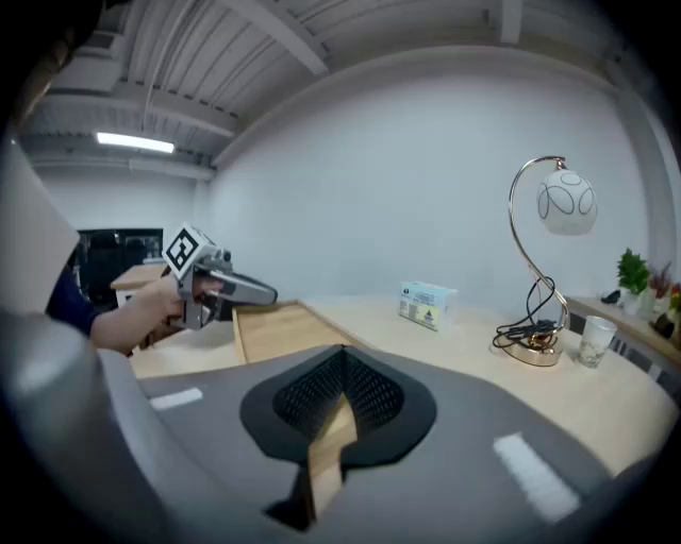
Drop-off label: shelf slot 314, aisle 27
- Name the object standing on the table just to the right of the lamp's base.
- a patterned paper cup
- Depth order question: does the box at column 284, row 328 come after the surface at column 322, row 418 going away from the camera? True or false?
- true
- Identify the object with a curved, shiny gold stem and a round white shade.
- It is a table lamp.
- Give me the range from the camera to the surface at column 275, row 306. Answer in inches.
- 10.4 inches
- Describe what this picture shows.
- A fisheye view from a gripper shows a light wooden table with a lamp, a small box, a cup and a wooden tray, while a person's hand holds another gripper device on the left.
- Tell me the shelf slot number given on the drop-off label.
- slot 314
